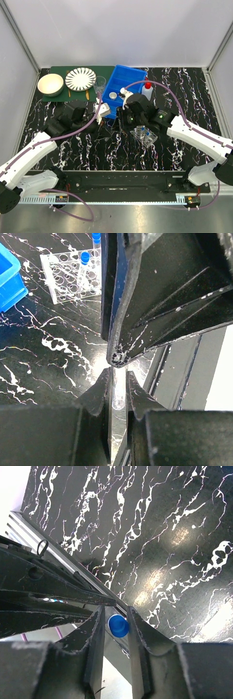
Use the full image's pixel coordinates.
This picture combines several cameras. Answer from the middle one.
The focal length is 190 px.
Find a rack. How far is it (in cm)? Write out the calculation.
Position in the image: (71, 276)
Edges: (70, 252), (78, 300)
Apparent size = sqrt((78 - 70)**2 + (300 - 252)**2) = 49 px
Physical size ~ 9.7 cm
Distance = focal length * physical size / apparent size = 190 * 9.7 / 49 = 37.6 cm
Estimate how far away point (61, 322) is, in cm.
33.9
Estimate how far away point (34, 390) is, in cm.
31.2
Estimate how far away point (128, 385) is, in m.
0.112
